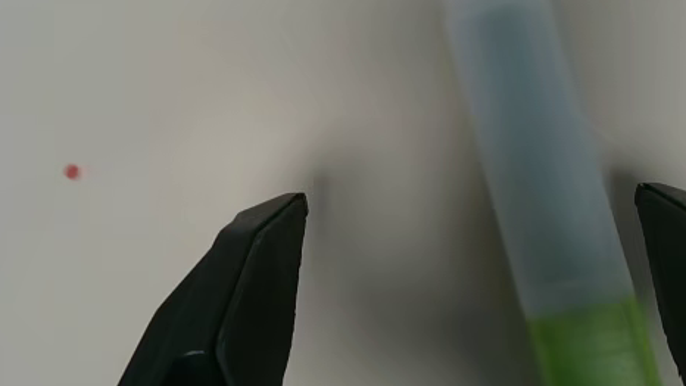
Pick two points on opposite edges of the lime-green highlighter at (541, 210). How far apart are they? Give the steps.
True size ~ 2.6 cm
Endpoints: (497, 223), (606, 193)
Size in the image = sqrt((606 - 497)**2 + (223 - 193)**2) = 113 px
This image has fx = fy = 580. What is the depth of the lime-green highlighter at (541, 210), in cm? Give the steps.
Distance = focal length * true size / size in the image = 580 * 2.6 / 113 = 13.3 cm
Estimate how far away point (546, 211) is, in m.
0.131
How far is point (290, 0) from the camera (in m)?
0.144
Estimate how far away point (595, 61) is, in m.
0.132
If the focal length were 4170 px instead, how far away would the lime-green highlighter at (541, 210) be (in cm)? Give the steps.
Distance = focal length * true size / size in the image = 4170 * 2.6 / 113 = 95.9 cm
